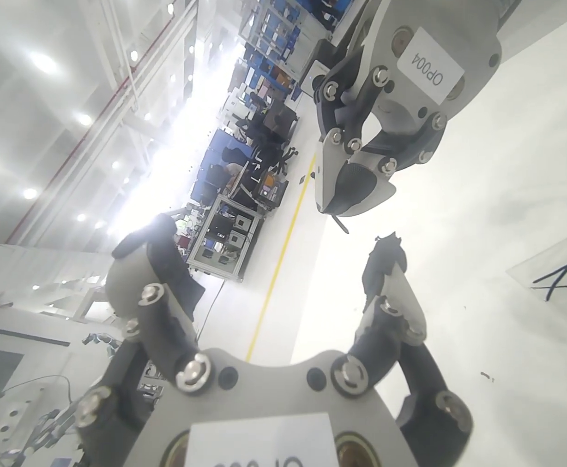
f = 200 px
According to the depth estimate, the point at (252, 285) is 2.8 meters from the camera.
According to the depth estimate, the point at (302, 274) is 1.9 meters from the camera.
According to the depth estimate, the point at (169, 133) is 6.0 meters from the camera.
